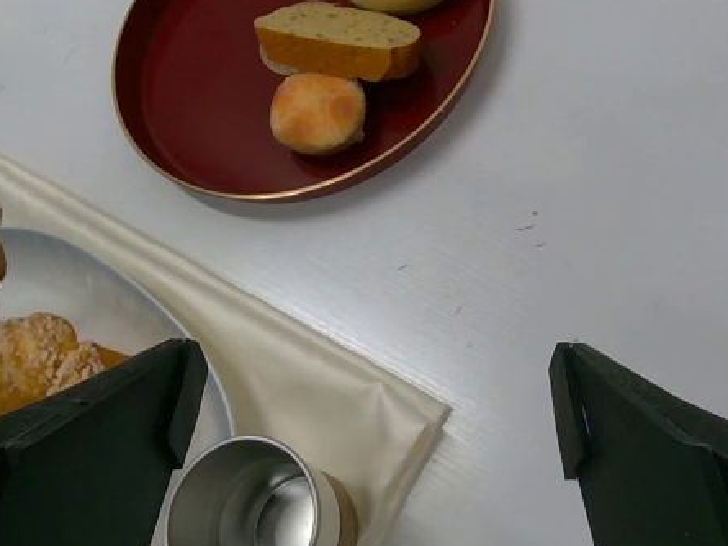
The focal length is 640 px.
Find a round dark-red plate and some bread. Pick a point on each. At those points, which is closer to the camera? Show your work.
Round dark-red plate: pixel (193, 84), depth ≈ 50.1 cm
Bread: pixel (324, 38), depth ≈ 41.8 cm
Compare the depths: 41.8 < 50.1
Closer: bread
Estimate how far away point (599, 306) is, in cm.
36.9
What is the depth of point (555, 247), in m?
0.388
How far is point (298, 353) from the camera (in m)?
0.393
